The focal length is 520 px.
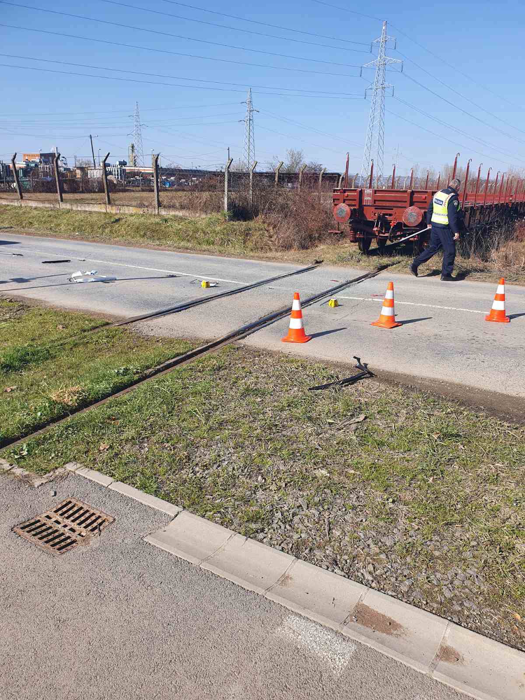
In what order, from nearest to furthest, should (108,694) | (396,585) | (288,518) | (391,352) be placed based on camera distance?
(108,694), (396,585), (288,518), (391,352)

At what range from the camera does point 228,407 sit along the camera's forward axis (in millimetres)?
4965

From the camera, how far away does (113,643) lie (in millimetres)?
2529

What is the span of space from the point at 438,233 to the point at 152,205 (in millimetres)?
14221

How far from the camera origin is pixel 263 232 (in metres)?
18.7

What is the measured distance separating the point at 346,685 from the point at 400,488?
5.21 feet

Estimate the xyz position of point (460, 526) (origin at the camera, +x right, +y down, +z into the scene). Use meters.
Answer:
(1.25, 1.12, 3.30)

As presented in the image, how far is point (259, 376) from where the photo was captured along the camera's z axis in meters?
5.80

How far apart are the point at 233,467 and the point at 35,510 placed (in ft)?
4.63

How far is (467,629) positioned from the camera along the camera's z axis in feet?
8.44

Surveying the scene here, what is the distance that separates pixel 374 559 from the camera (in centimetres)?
307

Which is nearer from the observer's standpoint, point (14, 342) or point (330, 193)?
point (14, 342)

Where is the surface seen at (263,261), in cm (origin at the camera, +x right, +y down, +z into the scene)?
(3, -250, 1475)

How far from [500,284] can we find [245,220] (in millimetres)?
13397

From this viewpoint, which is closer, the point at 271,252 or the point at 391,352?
the point at 391,352

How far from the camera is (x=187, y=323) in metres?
8.07

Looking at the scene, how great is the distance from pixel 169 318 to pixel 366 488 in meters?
5.35

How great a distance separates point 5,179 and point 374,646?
36099 millimetres

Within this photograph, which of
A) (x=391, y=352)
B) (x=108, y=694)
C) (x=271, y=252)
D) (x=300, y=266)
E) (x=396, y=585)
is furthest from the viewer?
(x=271, y=252)

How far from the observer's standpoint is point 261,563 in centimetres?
306

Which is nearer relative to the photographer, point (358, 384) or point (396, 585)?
point (396, 585)

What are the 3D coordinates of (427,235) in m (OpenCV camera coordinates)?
(4.21, -2.94, 13.33)

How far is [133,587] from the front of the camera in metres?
2.88
